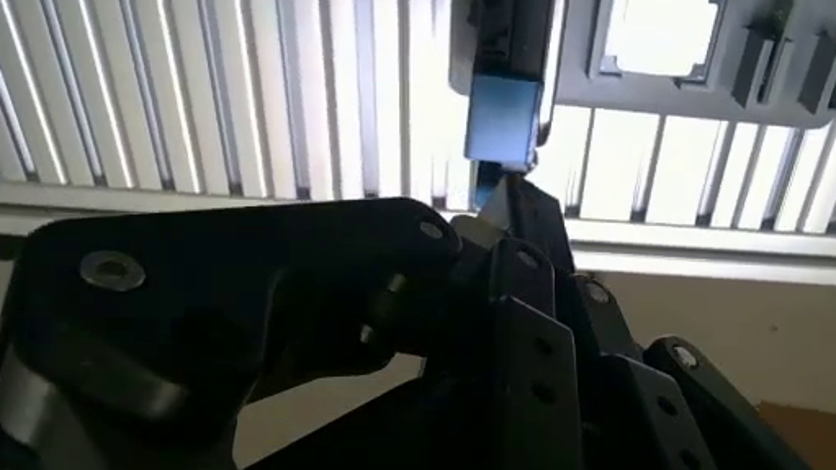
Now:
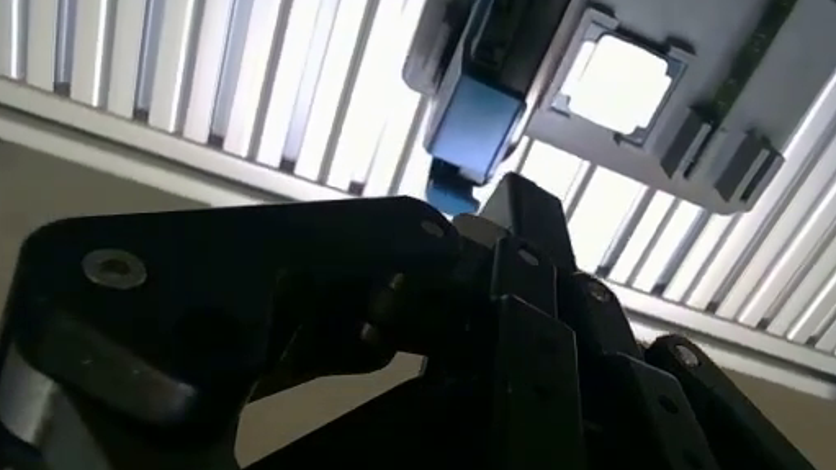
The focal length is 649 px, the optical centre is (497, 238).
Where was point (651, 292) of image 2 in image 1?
[761, 228]
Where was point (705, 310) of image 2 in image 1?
[826, 232]
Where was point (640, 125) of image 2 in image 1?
[697, 62]
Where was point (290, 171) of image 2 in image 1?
hidden
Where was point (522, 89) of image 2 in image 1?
[536, 70]
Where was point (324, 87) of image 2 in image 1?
[382, 117]
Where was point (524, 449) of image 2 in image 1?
on the gripper
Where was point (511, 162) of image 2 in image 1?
[578, 137]
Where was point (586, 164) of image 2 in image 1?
[655, 117]
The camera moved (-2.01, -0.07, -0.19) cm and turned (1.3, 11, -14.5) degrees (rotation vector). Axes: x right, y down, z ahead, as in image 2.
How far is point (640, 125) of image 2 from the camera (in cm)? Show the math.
In image 1: (697, 62)
Lens distortion: small
With the camera's turn undone = (697, 62) rotated by (-1.3, -11, 14.5) degrees = (601, 123)
Shift in x = 601 - 640 = -39 px
Pixels from centre = 601 - 497 = 104 px
Depth = (focal length * move right - pixels from centre * move ahead) / shift = (649 * (-2.01) - 104 * (-0.19)) / (-39) = (-1304.49 - (-19.76)) / (-39) = -1284.73 / (-39) = 32.9 cm
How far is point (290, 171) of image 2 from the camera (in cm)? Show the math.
In image 1: hidden, so can't triangulate
Depth: about 36.5 cm
